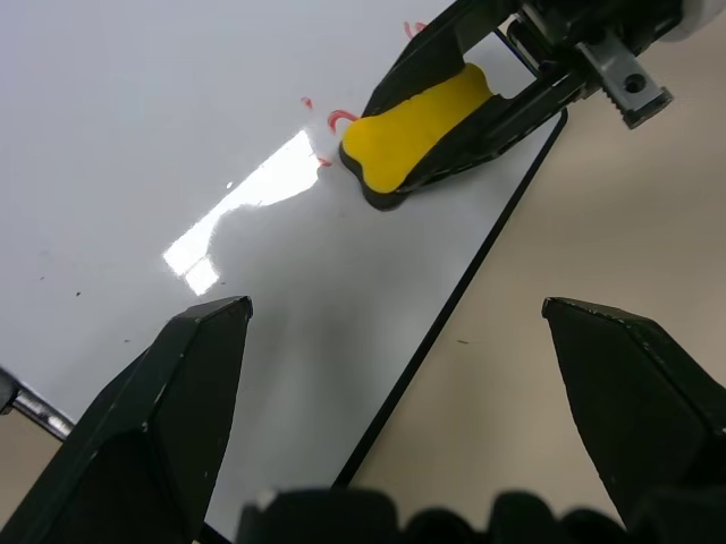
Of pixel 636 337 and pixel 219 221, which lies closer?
pixel 636 337

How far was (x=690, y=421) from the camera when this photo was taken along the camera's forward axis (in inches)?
2.40

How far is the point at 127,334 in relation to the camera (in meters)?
0.122

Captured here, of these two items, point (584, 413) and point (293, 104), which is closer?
point (584, 413)

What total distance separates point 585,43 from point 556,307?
87 mm

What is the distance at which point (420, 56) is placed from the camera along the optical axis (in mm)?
156

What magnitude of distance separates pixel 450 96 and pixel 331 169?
0.173ft

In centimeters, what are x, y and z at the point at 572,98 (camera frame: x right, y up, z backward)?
(7.0, 5.9, -14.8)

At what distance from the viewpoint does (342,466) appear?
14.3 centimetres

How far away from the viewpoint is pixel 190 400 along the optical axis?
0.227ft

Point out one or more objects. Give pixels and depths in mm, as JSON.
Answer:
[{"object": "drawings", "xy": [337, 117], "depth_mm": 183}]

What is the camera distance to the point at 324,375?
0.488 feet

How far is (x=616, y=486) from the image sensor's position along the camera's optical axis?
76mm

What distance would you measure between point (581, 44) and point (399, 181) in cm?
7.0

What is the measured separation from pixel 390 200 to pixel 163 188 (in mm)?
81

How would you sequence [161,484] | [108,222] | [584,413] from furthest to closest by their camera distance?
[108,222] > [584,413] > [161,484]

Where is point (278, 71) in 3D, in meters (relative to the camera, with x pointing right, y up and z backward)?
(-0.034, 0.081, -0.176)

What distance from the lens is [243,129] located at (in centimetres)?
16.2
